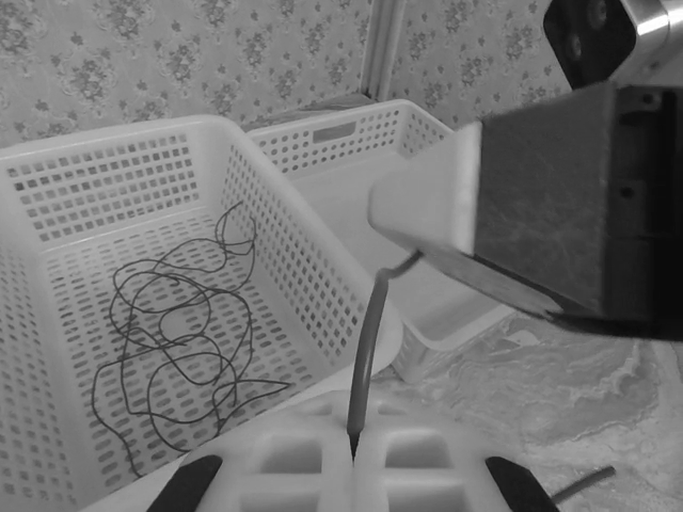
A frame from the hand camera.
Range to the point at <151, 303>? 15.6 in
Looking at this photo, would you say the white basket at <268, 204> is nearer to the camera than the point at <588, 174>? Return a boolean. False
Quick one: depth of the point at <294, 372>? 14.5 in
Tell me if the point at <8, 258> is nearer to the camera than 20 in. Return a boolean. True
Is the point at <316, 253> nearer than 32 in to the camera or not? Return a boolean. True
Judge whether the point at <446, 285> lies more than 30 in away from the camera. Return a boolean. False
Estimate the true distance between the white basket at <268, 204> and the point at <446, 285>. 8.5 in
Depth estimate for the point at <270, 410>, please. 9.6 in
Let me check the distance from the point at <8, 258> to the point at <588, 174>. 17.9 in
